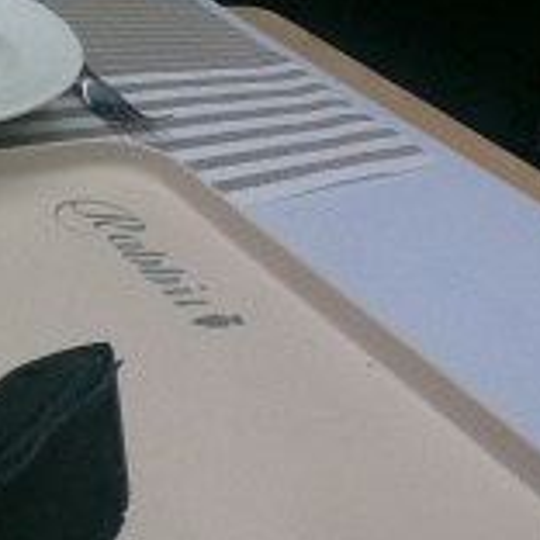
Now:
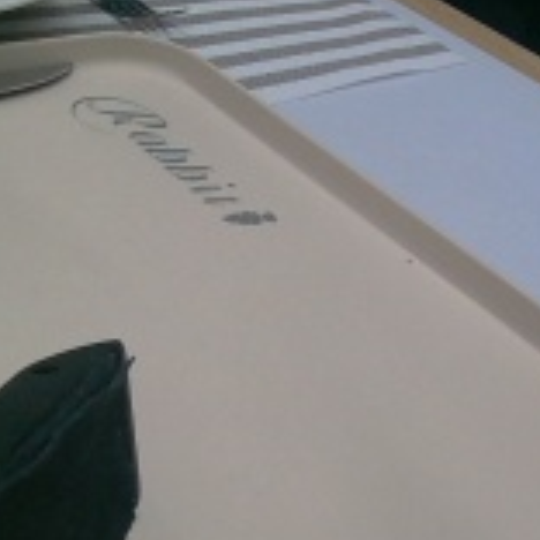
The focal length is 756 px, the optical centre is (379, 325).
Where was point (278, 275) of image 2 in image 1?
[241, 378]
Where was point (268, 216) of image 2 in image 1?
[235, 319]
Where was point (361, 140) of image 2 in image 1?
[332, 241]
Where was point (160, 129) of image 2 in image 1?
[139, 232]
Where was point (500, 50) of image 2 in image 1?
[474, 150]
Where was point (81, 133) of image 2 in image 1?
[61, 236]
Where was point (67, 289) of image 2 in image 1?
hidden
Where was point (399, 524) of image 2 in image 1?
out of view
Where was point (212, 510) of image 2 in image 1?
out of view
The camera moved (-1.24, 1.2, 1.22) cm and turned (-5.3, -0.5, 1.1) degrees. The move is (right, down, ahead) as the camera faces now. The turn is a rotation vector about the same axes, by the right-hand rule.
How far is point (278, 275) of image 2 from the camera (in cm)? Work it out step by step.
In image 1: (241, 378)
Lens distortion: small
Without the rotation = (241, 378) rotated by (5.3, 0.5, -1.1) degrees = (248, 311)
Parallax in y = 311 - 275 = 36 px
Pixels from centre = 311 - 325 = -14 px
Depth = (focal length · move down - pixels from centre · move ahead) / parallax = (756 · 1.2 - (-14) · 1.22) / 36 = (907.2 - (-17.08)) / 36 = 924.28 / 36 = 25.7 cm
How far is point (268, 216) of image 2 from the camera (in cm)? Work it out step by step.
In image 1: (235, 319)
Lens distortion: small
Without the rotation = (235, 319) rotated by (5.3, 0.5, -1.1) degrees = (240, 252)
Parallax in y = 252 - 216 = 36 px
Pixels from centre = 252 - 325 = -73 px
Depth = (focal length · move down - pixels from centre · move ahead) / parallax = (756 · 1.2 - (-73) · 1.22) / 36 = (907.2 - (-89.06)) / 36 = 996.26 / 36 = 27.7 cm
